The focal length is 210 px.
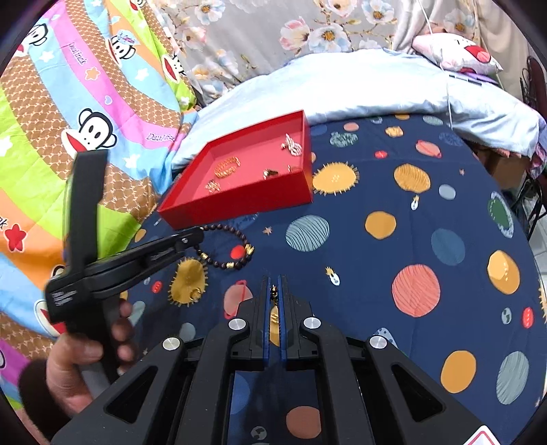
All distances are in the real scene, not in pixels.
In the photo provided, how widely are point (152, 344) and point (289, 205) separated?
0.820 feet

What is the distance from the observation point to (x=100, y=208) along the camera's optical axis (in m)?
0.380

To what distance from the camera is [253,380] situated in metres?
0.147

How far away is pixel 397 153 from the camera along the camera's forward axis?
10.49 inches

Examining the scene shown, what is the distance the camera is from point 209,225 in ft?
1.019

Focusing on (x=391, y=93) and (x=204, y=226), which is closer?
(x=204, y=226)

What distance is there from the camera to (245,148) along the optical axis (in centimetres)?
45.0

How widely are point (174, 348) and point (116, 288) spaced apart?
0.069 meters

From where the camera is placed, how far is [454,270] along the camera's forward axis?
138mm

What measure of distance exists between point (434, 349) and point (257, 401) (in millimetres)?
147

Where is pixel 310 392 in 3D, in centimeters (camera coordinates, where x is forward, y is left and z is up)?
(12.6, -2.7, -12.4)

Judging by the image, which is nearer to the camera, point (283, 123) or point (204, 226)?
point (204, 226)

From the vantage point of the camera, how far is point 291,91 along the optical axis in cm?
57.9

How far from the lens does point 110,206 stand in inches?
15.90

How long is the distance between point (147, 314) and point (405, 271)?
12.30 inches

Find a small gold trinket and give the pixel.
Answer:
(274,320)

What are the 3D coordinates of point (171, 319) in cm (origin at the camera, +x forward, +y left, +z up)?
(22.0, 12.6, -10.8)

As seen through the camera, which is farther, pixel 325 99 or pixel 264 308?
pixel 325 99
